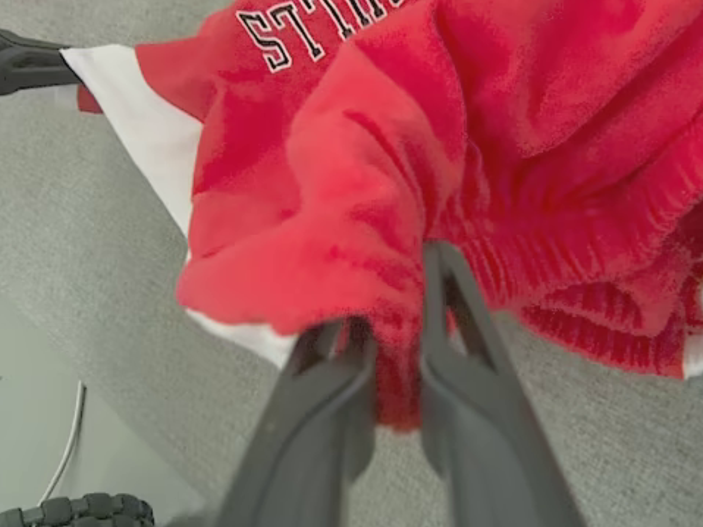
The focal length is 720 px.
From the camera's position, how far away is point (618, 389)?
0.602ft

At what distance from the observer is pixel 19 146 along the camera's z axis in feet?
1.060

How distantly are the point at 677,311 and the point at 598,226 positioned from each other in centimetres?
3.5

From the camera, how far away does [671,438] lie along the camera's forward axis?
0.576ft

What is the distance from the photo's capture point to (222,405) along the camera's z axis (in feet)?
0.806

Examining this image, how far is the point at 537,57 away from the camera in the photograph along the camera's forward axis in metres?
0.130

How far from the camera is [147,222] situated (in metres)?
0.276

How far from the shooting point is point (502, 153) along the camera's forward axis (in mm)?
139

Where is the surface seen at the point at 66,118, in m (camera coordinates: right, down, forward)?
(-0.121, -0.062, 0.308)

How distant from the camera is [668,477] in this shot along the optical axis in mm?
175

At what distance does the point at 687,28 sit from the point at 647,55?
1.1 centimetres

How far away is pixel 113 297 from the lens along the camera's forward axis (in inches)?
11.03

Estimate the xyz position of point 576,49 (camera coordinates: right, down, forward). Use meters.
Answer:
(0.042, -0.040, 0.131)

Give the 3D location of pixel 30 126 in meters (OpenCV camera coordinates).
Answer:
(-0.142, -0.061, 0.320)
